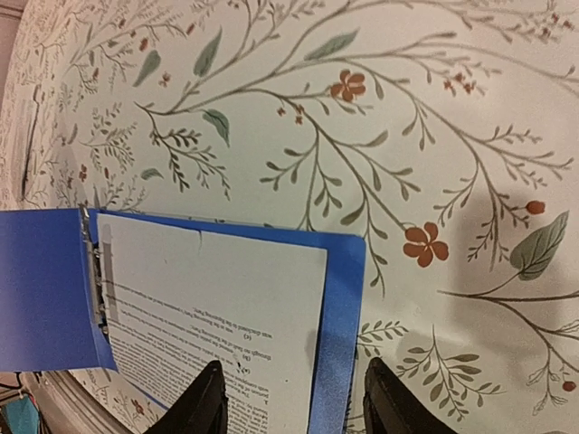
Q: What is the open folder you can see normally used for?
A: Holding and organising papers.
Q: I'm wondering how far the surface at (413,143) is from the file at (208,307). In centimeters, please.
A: 13.9
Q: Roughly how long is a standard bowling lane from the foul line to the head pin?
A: About 18 metres (60 feet).
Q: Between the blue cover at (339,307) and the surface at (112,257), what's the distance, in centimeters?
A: 18.0
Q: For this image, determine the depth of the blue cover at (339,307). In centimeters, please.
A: 13.5
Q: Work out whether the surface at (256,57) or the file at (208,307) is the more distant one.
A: file at (208,307)
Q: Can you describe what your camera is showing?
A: An open blue folder holding white printed pages lies on a pale surface with a floral pattern, with two dark gripper fingers at the bottom edge.
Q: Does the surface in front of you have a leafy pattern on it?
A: Yes, it is covered with a pattern of leaves, stems and small flowers.
